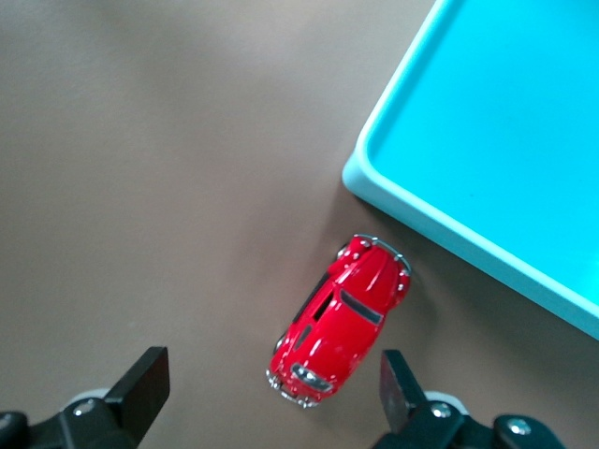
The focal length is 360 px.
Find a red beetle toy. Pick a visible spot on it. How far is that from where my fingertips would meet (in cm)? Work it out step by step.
Where the fingertips would meet: at (278, 357), depth ≈ 16.4 cm
Red beetle toy: at (333, 331), depth ≈ 14.6 cm
Forward = object depth - fingertip depth = 14.6 - 16.4 = -1.8 cm
Right of the fingertips ≈ 2.4 cm
Down from the fingertips ≈ -1.7 cm
Total distance = √(forward² + right² + down²) = √((-1.8)² + 2.4² + (-1.7)²) = 3.4 cm
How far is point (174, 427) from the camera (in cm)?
16.8
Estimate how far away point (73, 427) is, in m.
0.10
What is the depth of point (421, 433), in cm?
9.4
